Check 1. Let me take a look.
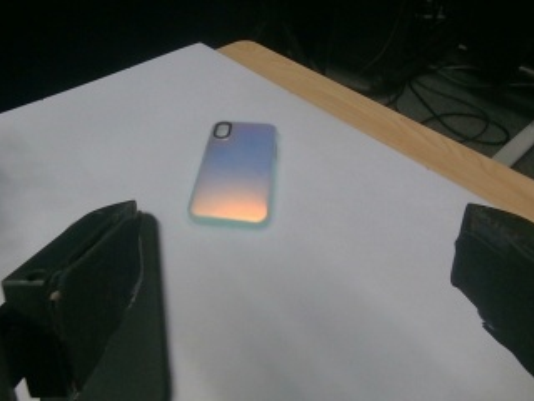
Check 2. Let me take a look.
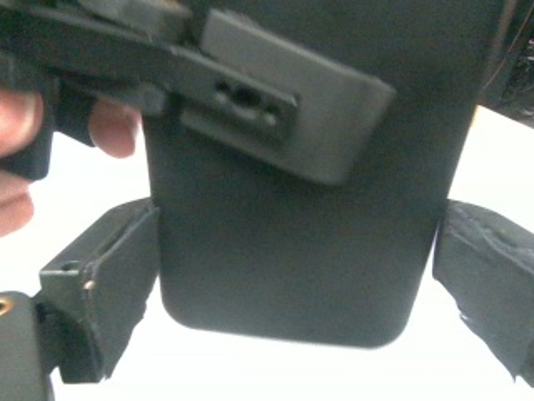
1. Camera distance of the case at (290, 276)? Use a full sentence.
The z-distance from the camera to the case at (290, 276) is 8.9 cm.
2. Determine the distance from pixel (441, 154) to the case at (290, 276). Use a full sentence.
Pixel (441, 154) and the case at (290, 276) sit about 4.6 cm from each other.
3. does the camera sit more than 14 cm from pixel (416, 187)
Nope.
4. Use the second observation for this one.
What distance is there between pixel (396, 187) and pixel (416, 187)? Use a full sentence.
The vector from pixel (396, 187) to pixel (416, 187) has a length of 0.5 cm.
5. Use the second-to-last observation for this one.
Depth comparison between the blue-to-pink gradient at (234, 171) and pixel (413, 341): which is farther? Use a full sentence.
Of the blue-to-pink gradient at (234, 171) and pixel (413, 341), the one sitting further away is the blue-to-pink gradient at (234, 171).
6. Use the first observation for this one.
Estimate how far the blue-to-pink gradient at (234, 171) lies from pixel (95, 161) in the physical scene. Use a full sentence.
The direct distance between pixel (95, 161) and the blue-to-pink gradient at (234, 171) works out to 14.8 cm.
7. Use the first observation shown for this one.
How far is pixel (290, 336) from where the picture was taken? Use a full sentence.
Along the camera's viewing axis, pixel (290, 336) is 25.7 cm out.
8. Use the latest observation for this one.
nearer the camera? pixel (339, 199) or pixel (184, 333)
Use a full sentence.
Of pixel (339, 199) and pixel (184, 333), the camera is closer to pixel (339, 199).
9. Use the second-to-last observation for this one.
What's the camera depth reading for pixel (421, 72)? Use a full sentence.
Pixel (421, 72) sits 182.1 cm from the camera.
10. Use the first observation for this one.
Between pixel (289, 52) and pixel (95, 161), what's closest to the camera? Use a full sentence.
Between pixel (289, 52) and pixel (95, 161), the one more in the foreground is pixel (95, 161).
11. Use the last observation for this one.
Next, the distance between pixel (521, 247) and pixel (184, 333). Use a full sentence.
Measured point to point, pixel (521, 247) and pixel (184, 333) are 18.2 cm apart.
